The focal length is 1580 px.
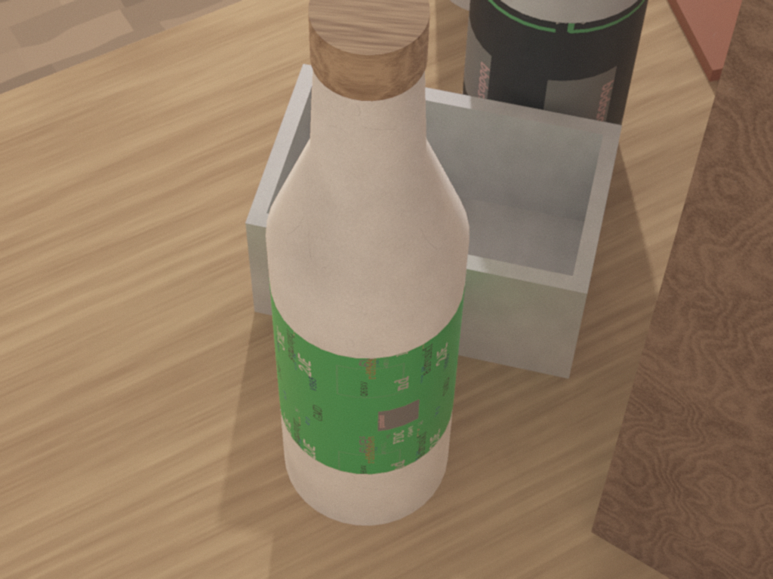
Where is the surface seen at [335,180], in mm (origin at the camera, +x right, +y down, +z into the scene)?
(-14, -29, 424)

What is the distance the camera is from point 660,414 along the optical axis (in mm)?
480

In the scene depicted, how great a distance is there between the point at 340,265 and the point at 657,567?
18.8 centimetres

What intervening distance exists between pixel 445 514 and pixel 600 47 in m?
0.178

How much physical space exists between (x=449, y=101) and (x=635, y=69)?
0.124m

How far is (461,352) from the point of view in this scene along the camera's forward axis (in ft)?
1.975

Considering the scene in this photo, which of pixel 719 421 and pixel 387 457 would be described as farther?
pixel 387 457

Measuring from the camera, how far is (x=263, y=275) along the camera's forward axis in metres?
0.591

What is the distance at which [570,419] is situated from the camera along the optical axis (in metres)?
0.589

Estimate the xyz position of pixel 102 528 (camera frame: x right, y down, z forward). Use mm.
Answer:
(-101, 85, 562)

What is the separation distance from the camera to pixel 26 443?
1.904 feet

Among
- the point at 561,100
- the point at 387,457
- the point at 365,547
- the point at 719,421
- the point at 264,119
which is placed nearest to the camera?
the point at 719,421

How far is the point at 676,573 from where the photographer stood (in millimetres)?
548

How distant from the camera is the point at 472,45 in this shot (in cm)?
60.4

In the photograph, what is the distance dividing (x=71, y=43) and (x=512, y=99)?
1.402 metres

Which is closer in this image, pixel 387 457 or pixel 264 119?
pixel 387 457

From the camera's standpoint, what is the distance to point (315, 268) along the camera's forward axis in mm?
444

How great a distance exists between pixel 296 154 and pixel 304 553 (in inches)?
5.93

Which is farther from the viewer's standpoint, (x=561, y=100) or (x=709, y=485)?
(x=561, y=100)

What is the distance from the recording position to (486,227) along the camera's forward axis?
634 mm

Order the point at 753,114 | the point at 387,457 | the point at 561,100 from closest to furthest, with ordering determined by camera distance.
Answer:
the point at 753,114, the point at 387,457, the point at 561,100

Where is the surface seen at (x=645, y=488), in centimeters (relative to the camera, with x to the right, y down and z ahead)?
(8.5, 6.5, 51.8)

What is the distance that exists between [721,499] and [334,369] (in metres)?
0.129
